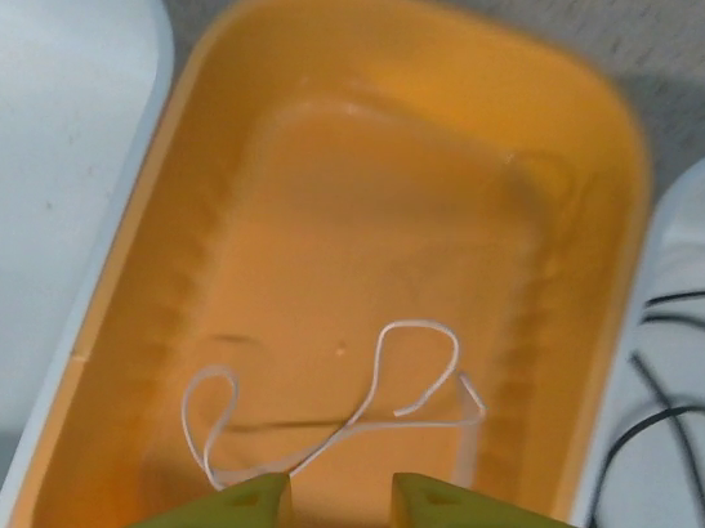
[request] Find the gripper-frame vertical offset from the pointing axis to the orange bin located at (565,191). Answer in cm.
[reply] 2.5 centimeters up
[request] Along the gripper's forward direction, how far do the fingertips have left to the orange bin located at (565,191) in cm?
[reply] 14.0 centimeters
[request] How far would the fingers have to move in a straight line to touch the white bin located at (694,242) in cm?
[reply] 21.6 centimeters
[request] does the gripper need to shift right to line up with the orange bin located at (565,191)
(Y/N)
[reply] Y
